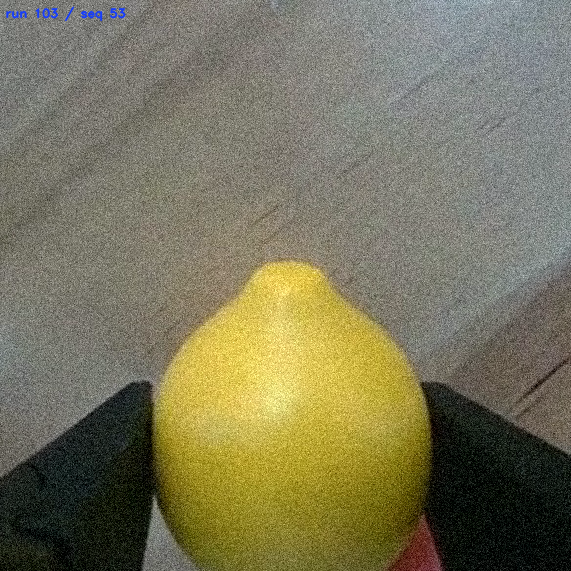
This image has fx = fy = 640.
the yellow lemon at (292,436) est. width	4 centimetres.
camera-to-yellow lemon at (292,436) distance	8 centimetres.
